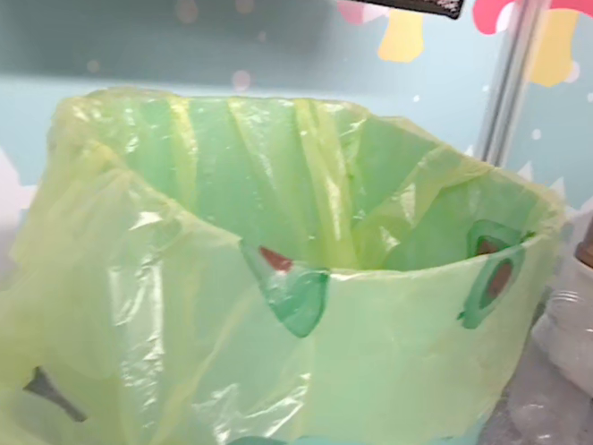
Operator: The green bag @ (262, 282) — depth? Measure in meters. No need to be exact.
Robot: 0.20
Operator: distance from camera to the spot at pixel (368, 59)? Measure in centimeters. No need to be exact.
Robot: 74
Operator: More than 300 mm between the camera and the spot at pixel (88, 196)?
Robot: No.
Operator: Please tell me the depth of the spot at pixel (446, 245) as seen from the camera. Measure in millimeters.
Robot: 371
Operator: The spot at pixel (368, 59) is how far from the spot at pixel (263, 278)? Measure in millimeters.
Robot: 586
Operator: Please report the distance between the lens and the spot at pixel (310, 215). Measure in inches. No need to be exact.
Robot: 16
